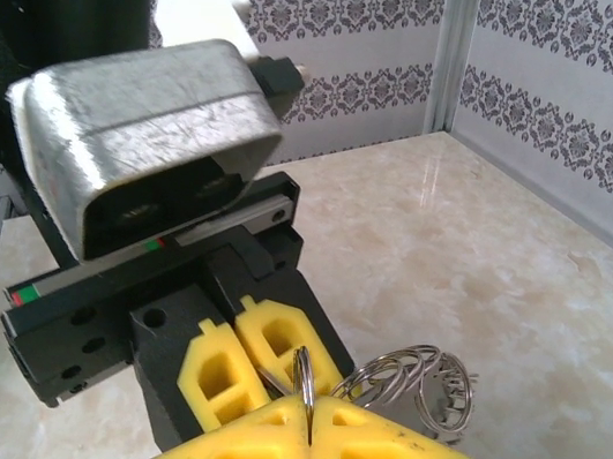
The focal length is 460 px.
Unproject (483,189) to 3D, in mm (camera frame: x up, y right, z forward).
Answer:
(58, 258, 662)

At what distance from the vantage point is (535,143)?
688mm

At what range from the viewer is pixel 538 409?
38.2 cm

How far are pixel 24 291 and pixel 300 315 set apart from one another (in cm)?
7.4

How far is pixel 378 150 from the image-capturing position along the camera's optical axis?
763 mm

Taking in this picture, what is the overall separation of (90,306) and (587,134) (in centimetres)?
67.0

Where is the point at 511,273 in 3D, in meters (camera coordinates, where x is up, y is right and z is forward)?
(-0.051, 0.237, 0.519)

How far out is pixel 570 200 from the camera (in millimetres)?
641

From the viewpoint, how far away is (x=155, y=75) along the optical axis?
0.270 ft

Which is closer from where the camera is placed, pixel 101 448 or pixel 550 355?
pixel 101 448

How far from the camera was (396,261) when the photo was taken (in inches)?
21.22

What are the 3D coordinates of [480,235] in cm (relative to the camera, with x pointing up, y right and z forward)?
(-0.8, 22.2, 57.7)

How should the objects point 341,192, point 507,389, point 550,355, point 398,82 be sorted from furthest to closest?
point 398,82 > point 341,192 > point 550,355 > point 507,389

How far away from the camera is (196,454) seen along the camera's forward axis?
0.066 m

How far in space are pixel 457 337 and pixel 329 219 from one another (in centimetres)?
23.4

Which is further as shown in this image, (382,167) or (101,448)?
(382,167)

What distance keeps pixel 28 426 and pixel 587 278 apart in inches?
22.90

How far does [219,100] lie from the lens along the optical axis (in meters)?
0.086

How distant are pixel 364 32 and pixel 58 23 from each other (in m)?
0.662

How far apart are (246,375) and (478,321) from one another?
0.396 meters

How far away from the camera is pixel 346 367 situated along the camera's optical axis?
13.4 cm

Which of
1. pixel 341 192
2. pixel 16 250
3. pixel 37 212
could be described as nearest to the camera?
pixel 37 212

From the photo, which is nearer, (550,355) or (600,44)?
(550,355)
